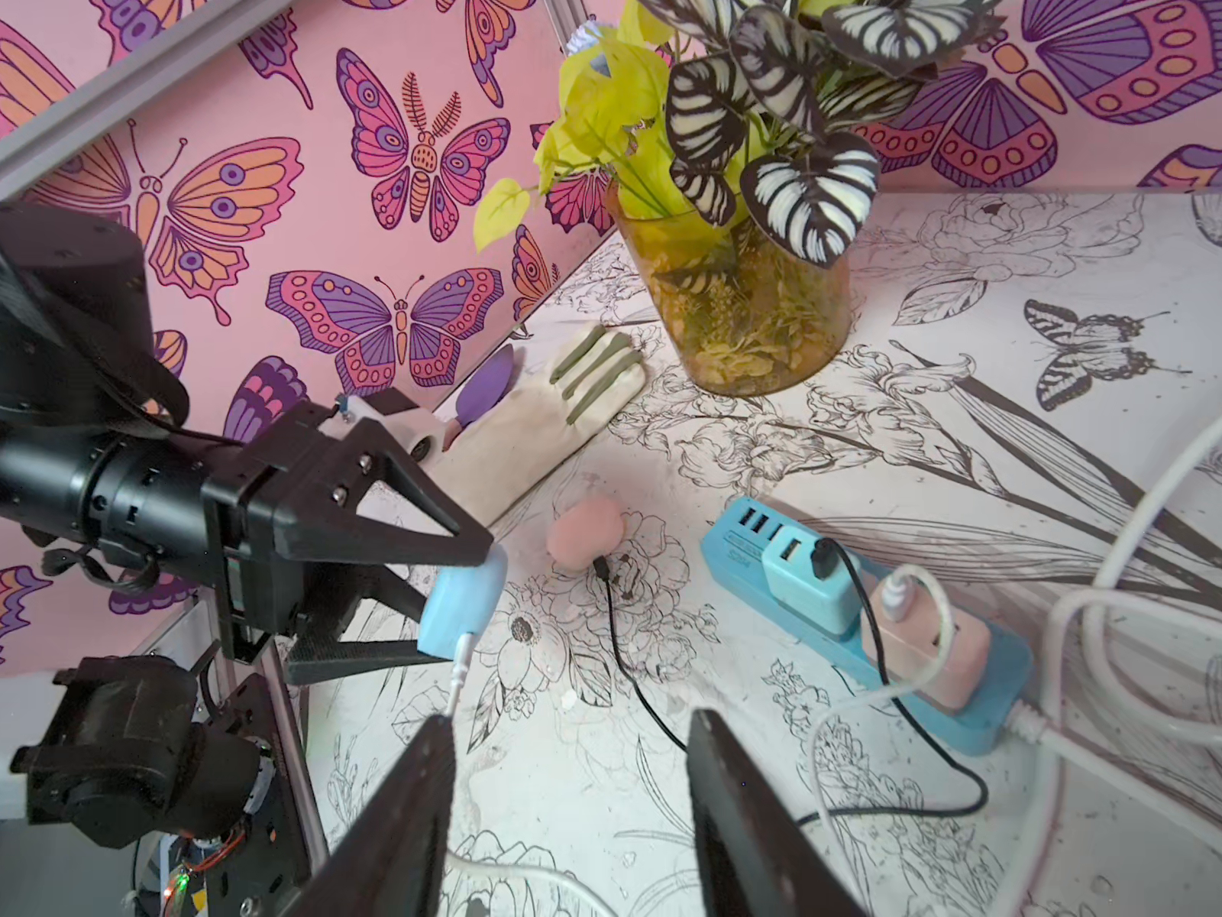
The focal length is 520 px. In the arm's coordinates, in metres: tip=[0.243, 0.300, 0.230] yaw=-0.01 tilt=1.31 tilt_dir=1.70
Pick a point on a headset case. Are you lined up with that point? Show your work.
Headset case: at (466, 602)
Going straight down, the gripper lands at: (790, 916)
Gap right in the image ≈ -0.081 m
Gap up in the image ≈ 0.082 m
Image right, in the arm's axes = (cos(yaw), sin(yaw)) = (cos(-0.01), sin(-0.01)) = (1.000, -0.010)
Image up, in the arm's axes = (-sin(yaw), cos(yaw)) = (0.010, 1.000)
Move = gap right × image right + gap up × image up = -0.081 × (1.000, -0.010) + 0.082 × (0.010, 1.000) = (-0.080, 0.083) m
New position = tip + move = (0.243, 0.300) + (-0.080, 0.083) = (0.163, 0.383) m
Length of the move = √((-0.080)² + 0.083²) = 0.115 m
Lined up (within 0.02 m)? 0.115 ≥ 0.02, so no
